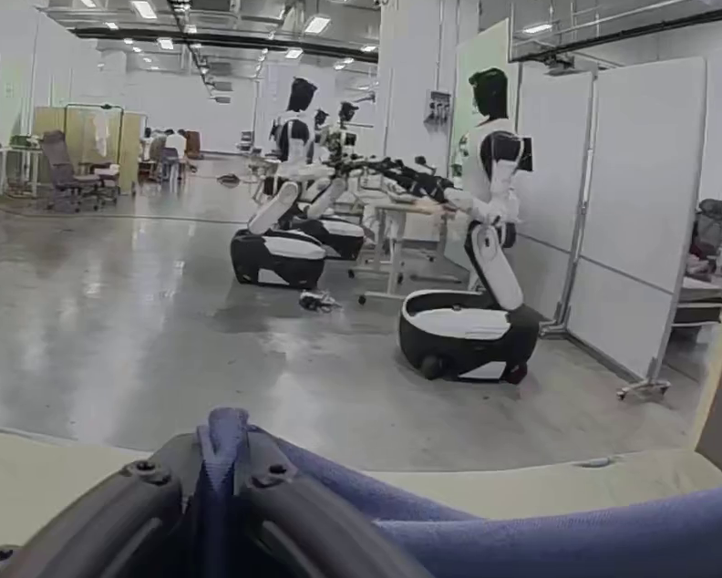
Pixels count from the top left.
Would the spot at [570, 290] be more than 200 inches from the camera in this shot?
no
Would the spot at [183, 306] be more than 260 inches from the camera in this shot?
no
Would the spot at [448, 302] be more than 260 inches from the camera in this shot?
no
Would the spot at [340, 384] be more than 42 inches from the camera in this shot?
yes
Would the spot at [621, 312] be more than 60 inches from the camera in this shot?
yes
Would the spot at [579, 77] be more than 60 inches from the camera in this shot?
yes
